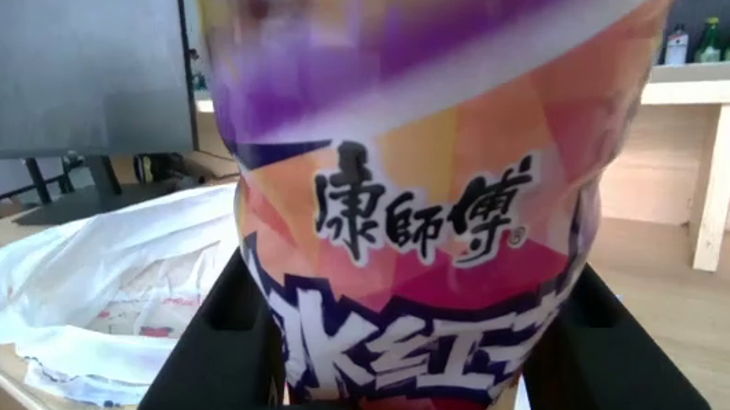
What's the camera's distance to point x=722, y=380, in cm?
Looking through the camera, point x=722, y=380 is about 29.4 cm away.

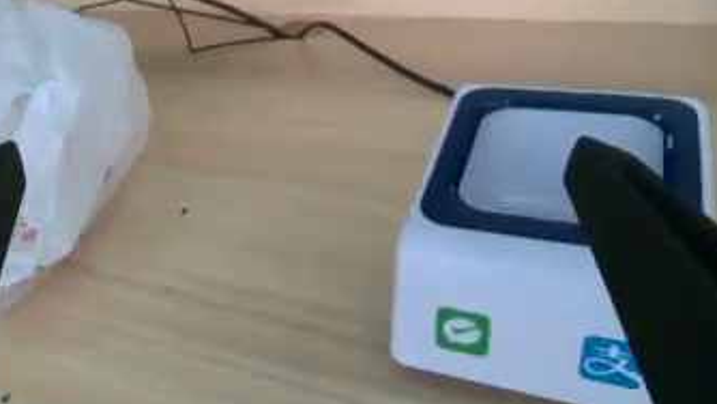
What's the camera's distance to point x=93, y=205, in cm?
Looking through the camera, point x=93, y=205 is about 31.8 cm away.

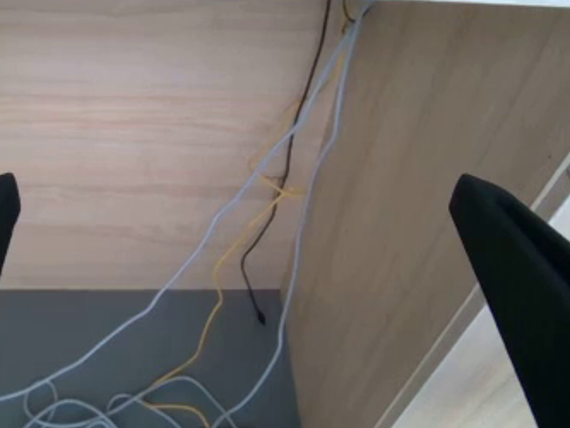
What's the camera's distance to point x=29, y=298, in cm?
Looking through the camera, point x=29, y=298 is about 114.1 cm away.

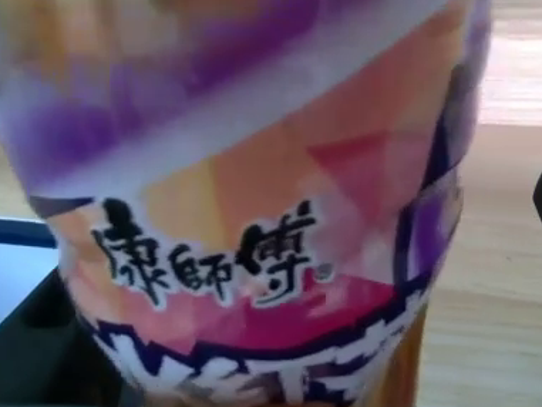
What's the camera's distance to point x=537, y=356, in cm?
Looking through the camera, point x=537, y=356 is about 18.4 cm away.

